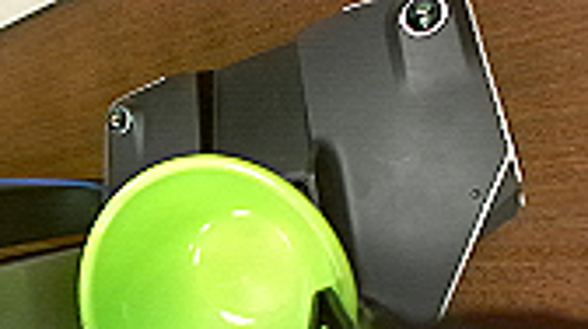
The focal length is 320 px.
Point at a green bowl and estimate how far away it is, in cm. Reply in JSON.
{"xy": [215, 250], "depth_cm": 16.5}
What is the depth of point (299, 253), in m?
0.155
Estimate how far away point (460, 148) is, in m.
0.367
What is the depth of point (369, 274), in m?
0.377
